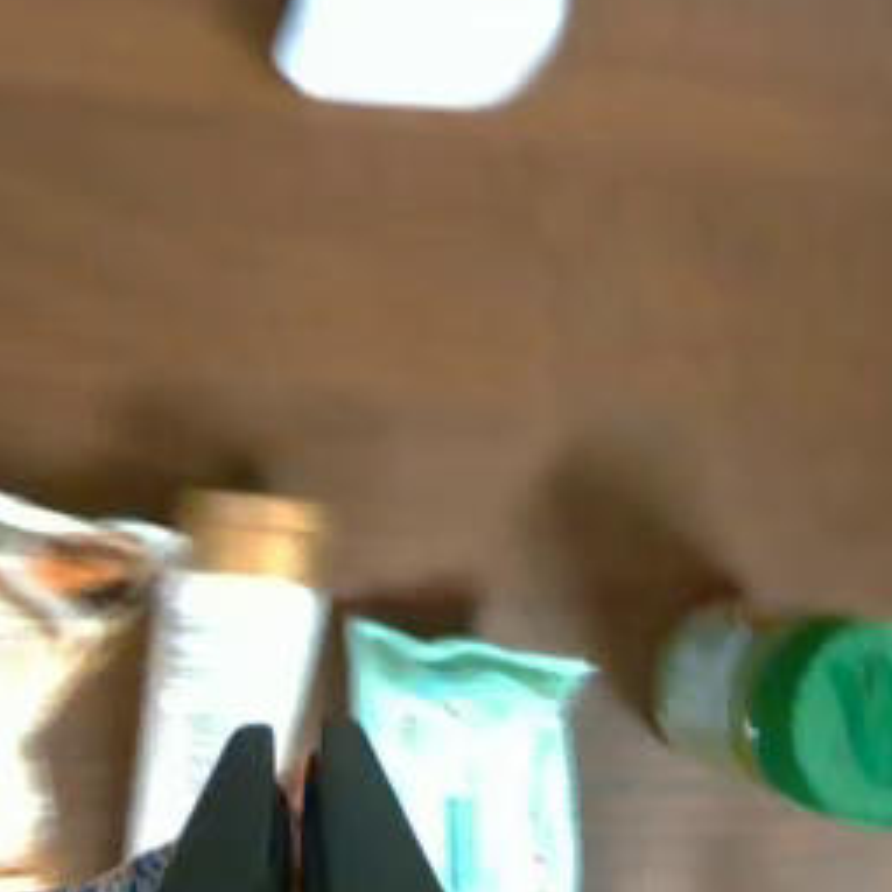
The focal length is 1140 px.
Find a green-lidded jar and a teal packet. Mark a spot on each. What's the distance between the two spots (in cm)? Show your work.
Green-lidded jar: at (806, 697), depth ≈ 36.1 cm
Teal packet: at (456, 697), depth ≈ 38.0 cm
Gap in the image plane ≈ 11.0 cm
Depth gap = 38.0 - 36.1 = 1.9 cm
Straight-line distance = √(gap in the image plane² + depth gap²) = √(11.0² + 1.9²) = 11.2 cm
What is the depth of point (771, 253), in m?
0.48
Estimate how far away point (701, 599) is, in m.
0.45
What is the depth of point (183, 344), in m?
0.40
